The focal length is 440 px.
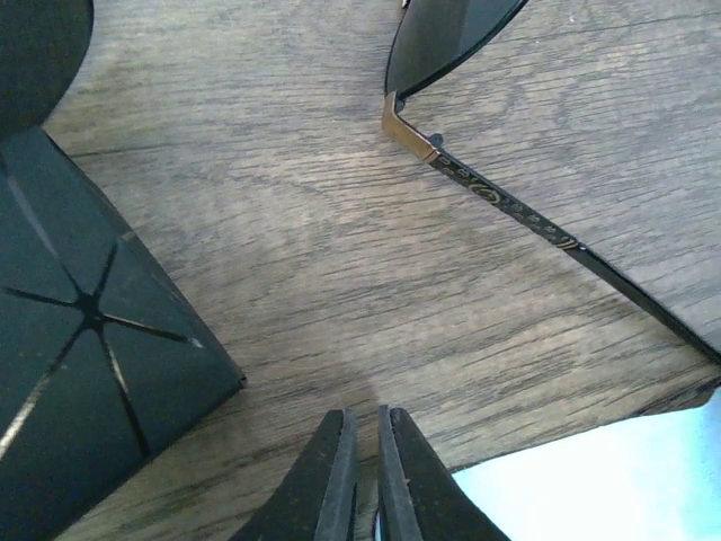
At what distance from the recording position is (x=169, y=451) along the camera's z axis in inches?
3.57

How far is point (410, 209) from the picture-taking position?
0.372ft

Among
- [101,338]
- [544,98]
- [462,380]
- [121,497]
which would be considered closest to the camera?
[101,338]

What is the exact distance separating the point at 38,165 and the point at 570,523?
13.1 centimetres

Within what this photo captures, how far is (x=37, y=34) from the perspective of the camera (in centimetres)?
8.5

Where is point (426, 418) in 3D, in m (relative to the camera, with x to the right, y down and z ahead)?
(0.014, 0.034, 0.104)

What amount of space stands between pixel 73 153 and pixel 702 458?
0.17 meters

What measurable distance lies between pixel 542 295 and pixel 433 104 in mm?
60

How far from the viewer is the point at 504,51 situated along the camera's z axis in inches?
5.12

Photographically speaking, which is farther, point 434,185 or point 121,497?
point 434,185

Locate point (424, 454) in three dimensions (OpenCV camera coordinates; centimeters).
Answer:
(0.9, 2.8, 6.9)

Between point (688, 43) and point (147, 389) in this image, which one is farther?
point (688, 43)

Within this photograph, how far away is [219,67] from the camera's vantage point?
0.11 meters

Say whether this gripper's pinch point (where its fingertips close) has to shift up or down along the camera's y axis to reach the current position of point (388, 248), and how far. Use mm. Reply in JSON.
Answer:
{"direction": "up", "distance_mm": 41}

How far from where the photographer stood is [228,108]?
0.354ft

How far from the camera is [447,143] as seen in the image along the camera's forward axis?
0.12 metres

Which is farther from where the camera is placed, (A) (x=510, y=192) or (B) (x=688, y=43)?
(B) (x=688, y=43)

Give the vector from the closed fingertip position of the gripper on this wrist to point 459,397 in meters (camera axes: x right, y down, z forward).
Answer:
(0.022, -0.005, 0.011)

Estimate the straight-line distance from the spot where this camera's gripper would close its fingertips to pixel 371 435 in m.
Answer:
0.006

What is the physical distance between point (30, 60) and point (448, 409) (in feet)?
0.38

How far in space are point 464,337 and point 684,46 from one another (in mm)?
129

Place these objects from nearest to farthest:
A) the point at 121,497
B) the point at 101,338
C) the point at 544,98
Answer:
the point at 101,338 < the point at 121,497 < the point at 544,98

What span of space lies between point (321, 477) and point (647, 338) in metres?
0.10

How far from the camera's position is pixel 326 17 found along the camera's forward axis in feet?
0.39

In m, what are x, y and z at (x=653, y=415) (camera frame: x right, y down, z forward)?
(0.077, 0.038, 0.117)

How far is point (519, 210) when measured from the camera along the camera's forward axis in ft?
0.37

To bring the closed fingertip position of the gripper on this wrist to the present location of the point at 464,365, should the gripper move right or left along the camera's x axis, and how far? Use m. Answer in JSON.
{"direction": "right", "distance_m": 0.024}
